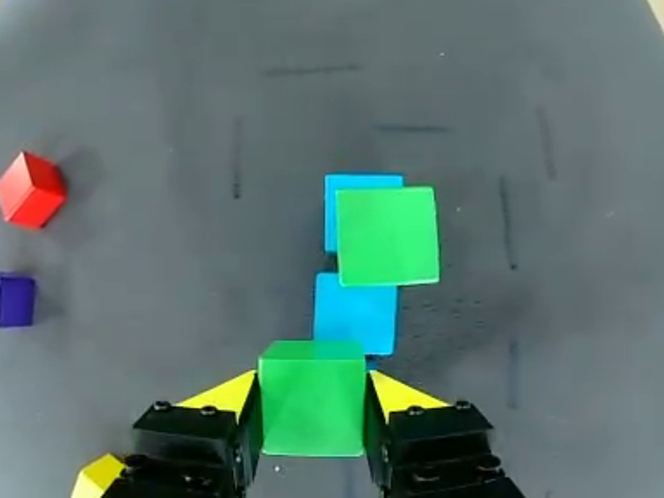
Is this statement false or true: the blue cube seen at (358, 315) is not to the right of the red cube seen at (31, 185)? false
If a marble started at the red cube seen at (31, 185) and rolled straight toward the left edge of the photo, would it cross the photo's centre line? no
